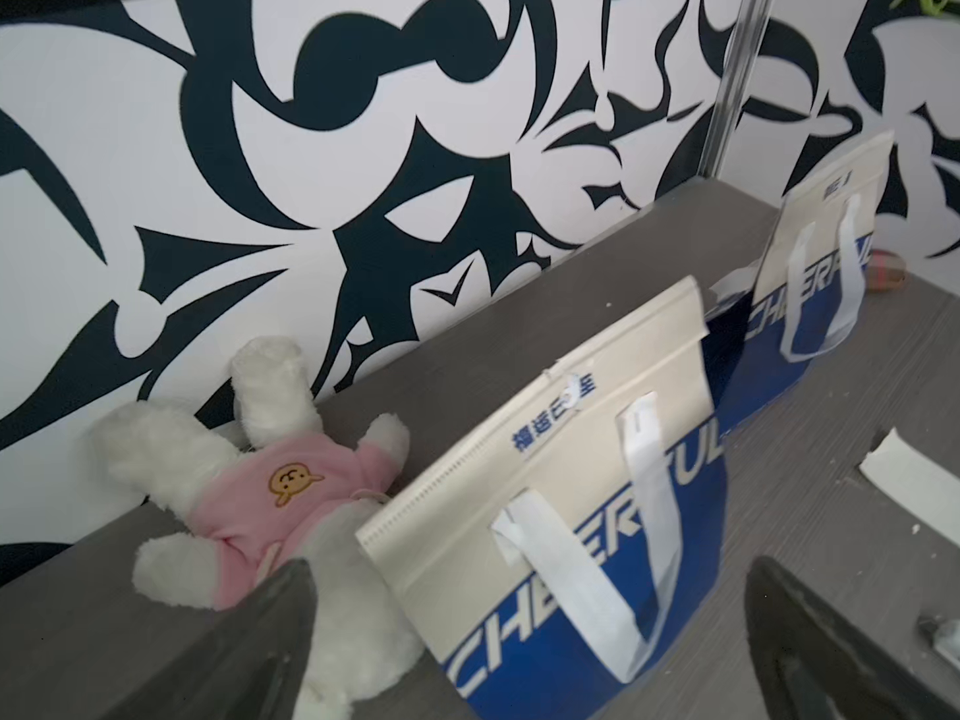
### Does the bag at pixel (x=561, y=473) lie closer than 3 inches to the tips of the claw? (Y/N)
N

